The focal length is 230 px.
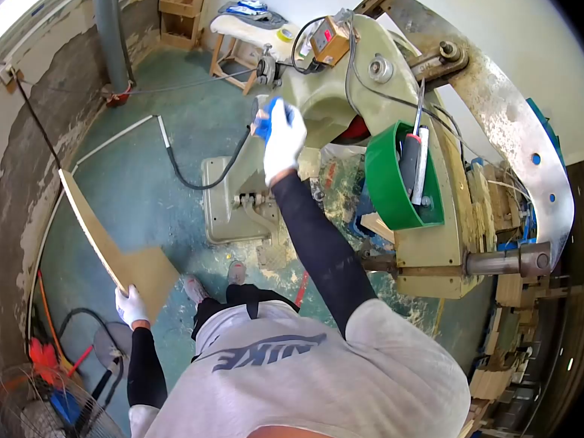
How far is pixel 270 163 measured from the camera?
14.67 inches

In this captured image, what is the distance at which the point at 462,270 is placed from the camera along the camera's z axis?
250 millimetres

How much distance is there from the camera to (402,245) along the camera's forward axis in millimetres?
339

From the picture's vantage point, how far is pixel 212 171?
4.312 feet

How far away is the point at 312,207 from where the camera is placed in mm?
371

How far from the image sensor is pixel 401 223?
0.887 feet

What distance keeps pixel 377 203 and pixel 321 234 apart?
112 mm

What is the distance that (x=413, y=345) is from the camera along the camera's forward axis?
212mm

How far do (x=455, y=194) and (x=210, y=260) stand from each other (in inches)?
53.06

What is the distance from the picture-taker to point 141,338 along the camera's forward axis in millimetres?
407

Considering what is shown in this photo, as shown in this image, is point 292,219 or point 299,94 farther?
point 299,94

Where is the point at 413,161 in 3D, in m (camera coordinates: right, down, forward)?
(0.158, -0.074, 0.261)

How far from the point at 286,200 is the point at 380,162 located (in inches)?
6.46

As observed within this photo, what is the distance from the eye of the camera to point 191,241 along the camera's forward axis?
1285 mm

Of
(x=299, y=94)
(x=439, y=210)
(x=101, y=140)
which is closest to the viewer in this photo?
(x=439, y=210)

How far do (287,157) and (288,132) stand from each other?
0.044 metres

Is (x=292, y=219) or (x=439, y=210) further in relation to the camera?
(x=292, y=219)

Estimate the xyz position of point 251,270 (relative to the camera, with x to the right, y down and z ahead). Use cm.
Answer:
(-25.7, 33.2, 144.3)

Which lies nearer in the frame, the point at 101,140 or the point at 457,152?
the point at 457,152

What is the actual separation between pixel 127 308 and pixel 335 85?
721 mm

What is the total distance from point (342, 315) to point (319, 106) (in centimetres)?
45.5

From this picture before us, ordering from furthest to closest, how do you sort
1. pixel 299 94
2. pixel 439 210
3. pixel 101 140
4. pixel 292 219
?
pixel 101 140
pixel 299 94
pixel 292 219
pixel 439 210

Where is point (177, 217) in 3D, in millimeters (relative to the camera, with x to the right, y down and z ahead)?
(-686, -12, 1266)
